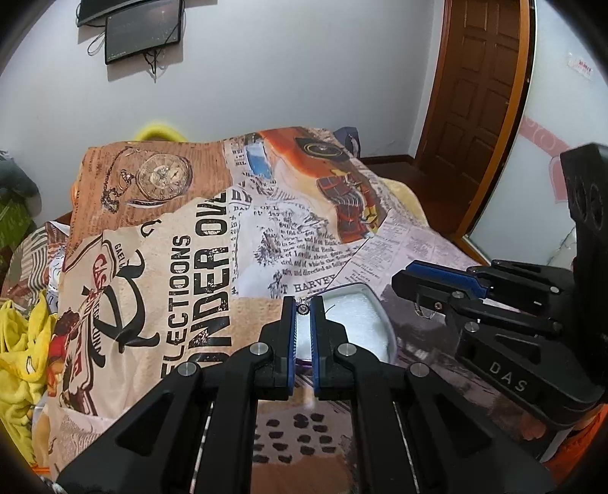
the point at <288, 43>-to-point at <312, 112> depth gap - 0.38m
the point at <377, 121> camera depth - 1.56m
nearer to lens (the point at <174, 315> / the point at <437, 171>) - the point at <174, 315>
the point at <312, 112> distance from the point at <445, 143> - 1.14m
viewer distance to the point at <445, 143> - 1.54m
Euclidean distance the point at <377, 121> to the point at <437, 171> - 0.69m
